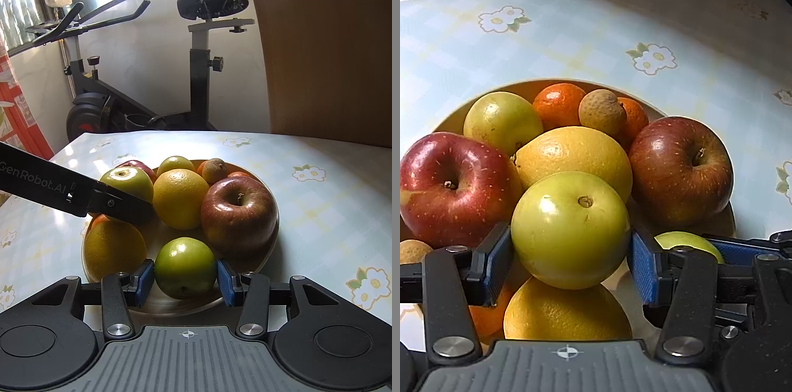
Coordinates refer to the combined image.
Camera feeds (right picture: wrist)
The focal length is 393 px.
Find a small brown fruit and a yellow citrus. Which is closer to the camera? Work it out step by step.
Small brown fruit: pixel (602, 109), depth ~ 22.2 cm
Yellow citrus: pixel (576, 154), depth ~ 19.7 cm
Comparison: 19.7 < 22.2
Closer: yellow citrus
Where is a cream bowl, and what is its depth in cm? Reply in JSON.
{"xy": [450, 120], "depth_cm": 23.4}
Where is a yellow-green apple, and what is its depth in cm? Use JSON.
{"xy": [570, 230], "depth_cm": 12.9}
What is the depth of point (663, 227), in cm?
23.1
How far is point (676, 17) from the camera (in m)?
0.390
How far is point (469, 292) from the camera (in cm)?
9.8
